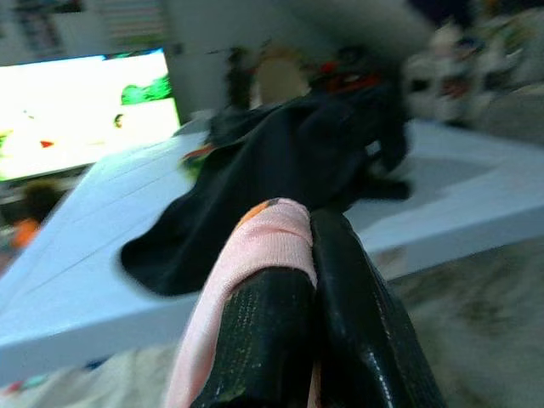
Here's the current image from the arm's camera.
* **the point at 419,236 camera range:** 33.5 cm.
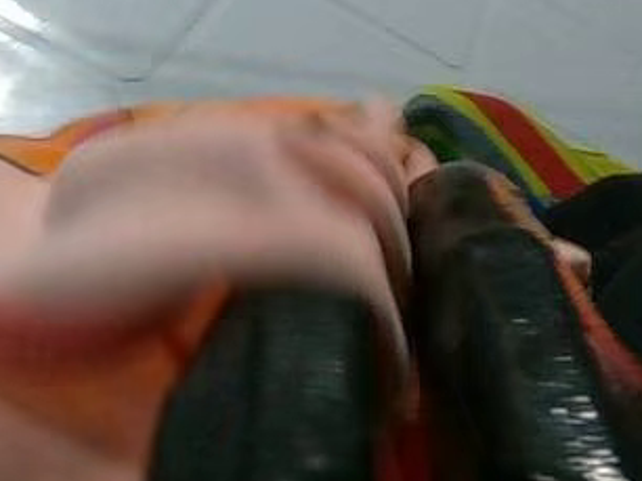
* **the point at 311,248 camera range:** 7.2 cm.
